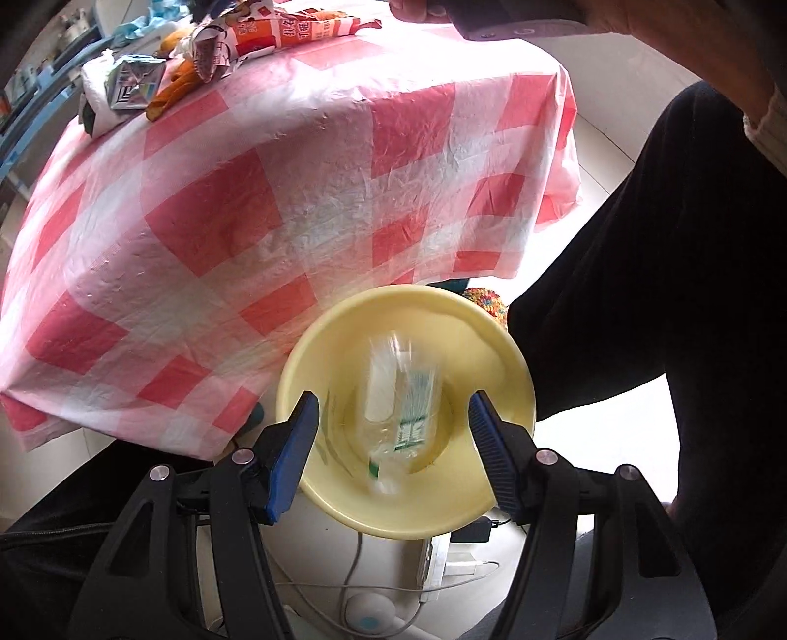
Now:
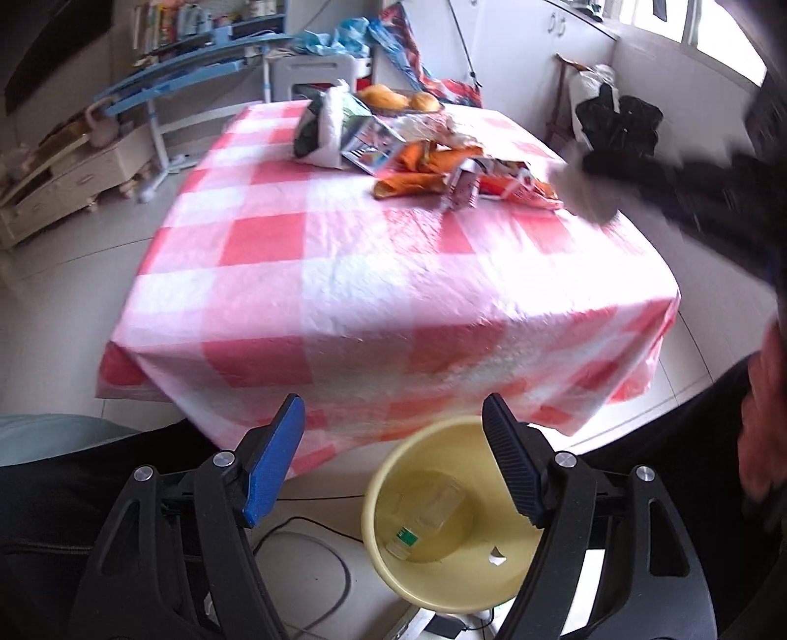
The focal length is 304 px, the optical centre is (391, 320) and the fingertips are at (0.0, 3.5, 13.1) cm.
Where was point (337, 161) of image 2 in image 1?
[114, 117]
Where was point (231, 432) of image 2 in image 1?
[125, 420]
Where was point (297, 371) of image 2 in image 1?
[101, 326]
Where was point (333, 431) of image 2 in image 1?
[222, 372]
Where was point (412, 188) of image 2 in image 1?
[180, 90]
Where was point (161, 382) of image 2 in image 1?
[38, 403]
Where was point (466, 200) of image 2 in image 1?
[212, 65]
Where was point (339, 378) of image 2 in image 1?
[144, 313]
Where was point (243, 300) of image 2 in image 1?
[37, 290]
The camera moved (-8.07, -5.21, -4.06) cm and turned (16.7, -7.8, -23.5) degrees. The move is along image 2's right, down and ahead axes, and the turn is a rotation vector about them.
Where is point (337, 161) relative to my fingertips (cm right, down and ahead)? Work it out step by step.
Same point in image 1: (114, 117)
Lens distortion: too large to triangulate
Depth ≈ 23.7 cm
Right of the camera ≈ -4.8 cm
Down from the camera ≈ -13.9 cm
From the fingertips = (right, down, depth) - fingertips = (-4.8, -13.9, 23.7) - (0.0, 3.5, 13.1) = (-4.8, -17.4, 10.6) cm
Between the fingers? no
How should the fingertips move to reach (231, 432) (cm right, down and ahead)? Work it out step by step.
Same point in image 1: (125, 420)
Lens distortion: too large to triangulate
Depth ≈ 21.1 cm
Right of the camera ≈ -13.1 cm
Down from the camera ≈ 9.1 cm
From the fingertips = (right, down, depth) - fingertips = (-13.1, 9.1, 21.1) - (0.0, 3.5, 13.1) = (-13.1, 5.6, 8.0) cm
Between the fingers? no
